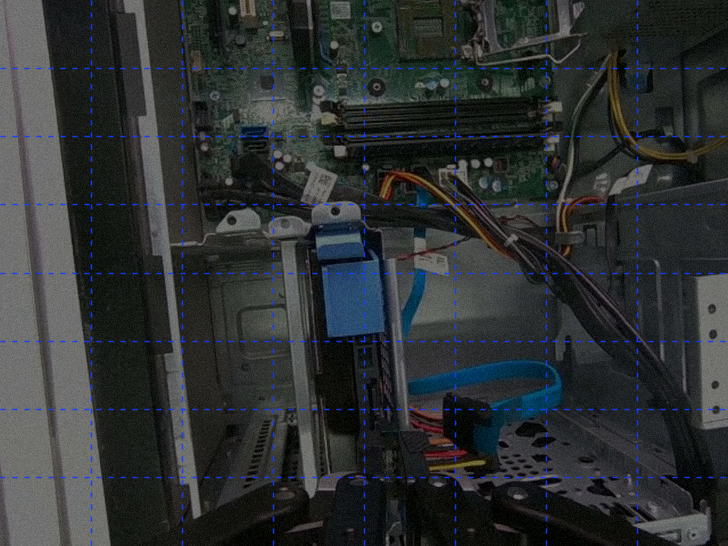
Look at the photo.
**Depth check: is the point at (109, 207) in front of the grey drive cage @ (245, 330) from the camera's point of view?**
yes

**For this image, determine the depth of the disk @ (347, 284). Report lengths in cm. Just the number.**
16.3

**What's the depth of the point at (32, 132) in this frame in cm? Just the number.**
29.9

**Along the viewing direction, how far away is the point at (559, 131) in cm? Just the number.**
30.2

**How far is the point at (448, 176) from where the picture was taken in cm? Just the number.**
28.4

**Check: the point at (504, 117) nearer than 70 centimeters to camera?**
yes

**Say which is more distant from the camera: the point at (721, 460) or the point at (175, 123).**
point at (175, 123)

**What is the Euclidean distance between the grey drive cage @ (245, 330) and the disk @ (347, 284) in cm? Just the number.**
17.1

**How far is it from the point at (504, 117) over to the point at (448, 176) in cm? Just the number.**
6.4

